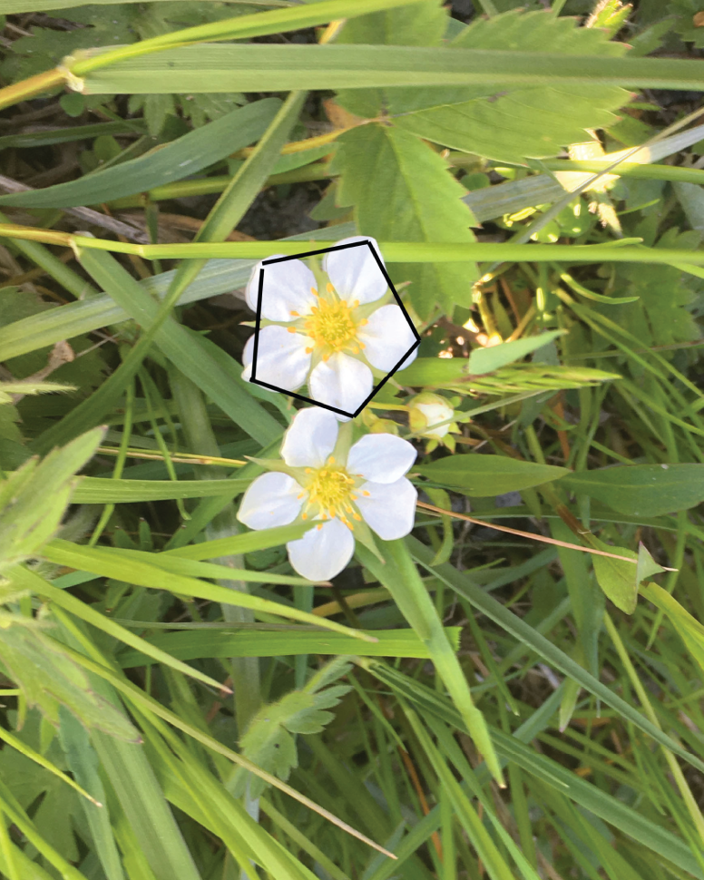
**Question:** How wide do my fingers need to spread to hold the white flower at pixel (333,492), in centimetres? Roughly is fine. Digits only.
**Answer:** 2

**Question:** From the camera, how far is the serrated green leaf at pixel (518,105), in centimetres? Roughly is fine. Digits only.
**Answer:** 9

